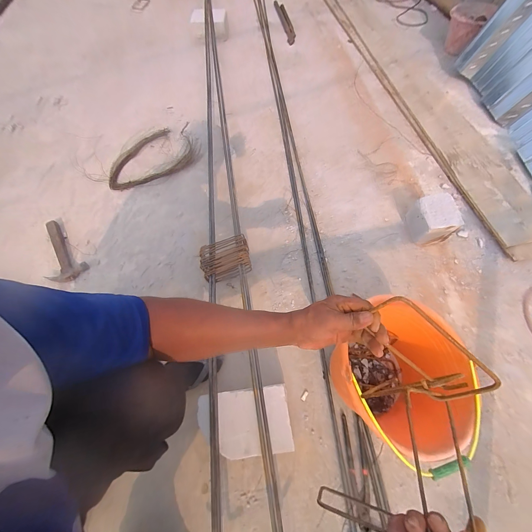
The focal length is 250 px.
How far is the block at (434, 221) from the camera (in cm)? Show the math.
Endpoints: (406, 227), (459, 210)
True span ≈ 19.9 cm
Apparent span = sqrt((459 - 406)^2 + (227 - 210)^2) = 56 px
Depth = focal length * true span / apparent span = 250 * 19.9 / 56 = 88.8 cm
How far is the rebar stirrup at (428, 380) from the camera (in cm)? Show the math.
Endpoints: (367, 390), (496, 389)
True span ≈ 16.3 cm
Apparent span = sqrt((496 - 367)^2 + (390 - 389)^2) = 129 px
Depth = focal length * true span / apparent span = 250 * 16.3 / 129 = 31.6 cm
